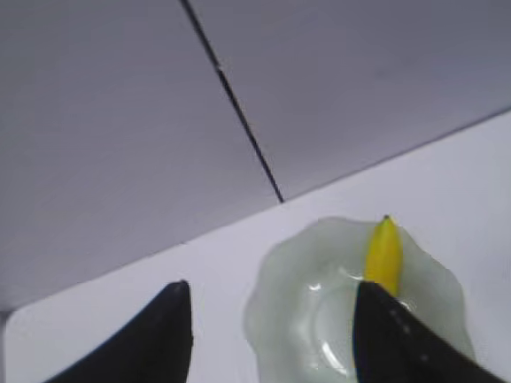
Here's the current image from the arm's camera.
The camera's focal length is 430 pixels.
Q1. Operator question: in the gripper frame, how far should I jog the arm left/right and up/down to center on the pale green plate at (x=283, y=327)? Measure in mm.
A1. Right by 19 millimetres / down by 225 millimetres

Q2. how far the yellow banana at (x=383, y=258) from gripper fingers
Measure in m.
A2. 0.316 metres

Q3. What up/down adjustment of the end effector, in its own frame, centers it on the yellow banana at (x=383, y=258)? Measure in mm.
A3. Down by 128 millimetres

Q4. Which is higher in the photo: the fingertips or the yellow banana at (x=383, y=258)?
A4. The yellow banana at (x=383, y=258)

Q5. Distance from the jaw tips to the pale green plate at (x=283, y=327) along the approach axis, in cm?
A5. 28.8 centimetres

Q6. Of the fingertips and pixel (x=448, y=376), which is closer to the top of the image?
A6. The fingertips

